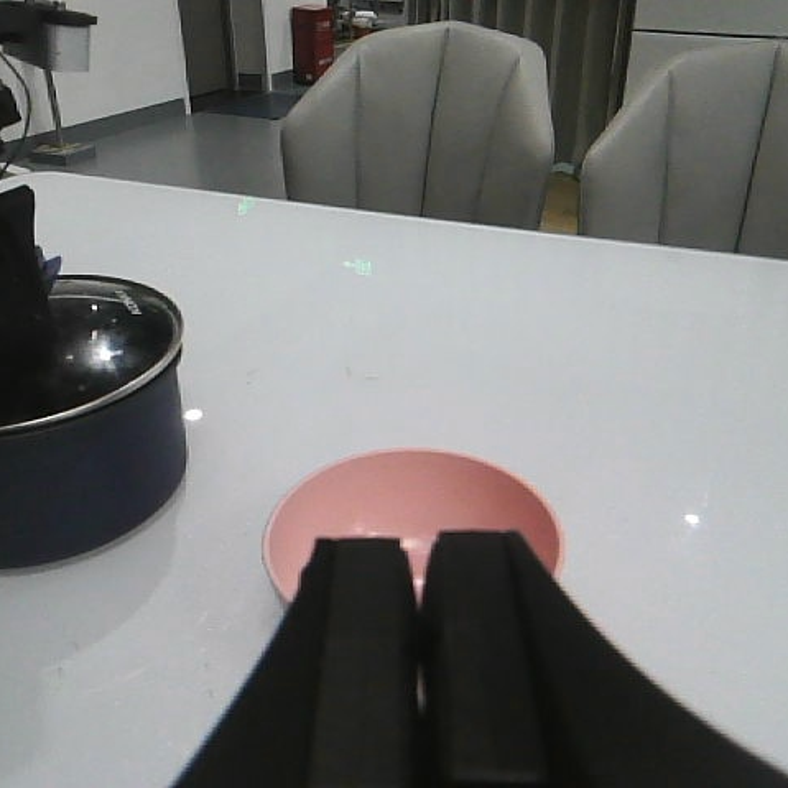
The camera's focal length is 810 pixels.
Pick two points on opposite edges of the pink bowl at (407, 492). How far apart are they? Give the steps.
Actual size ≈ 13.4 cm
Edges: (267, 527), (553, 516)
Apparent size = √((553 − 267)² + (527 − 516)²) = 286 px
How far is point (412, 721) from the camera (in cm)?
7.7
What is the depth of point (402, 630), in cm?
8.9
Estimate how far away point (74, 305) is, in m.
0.480
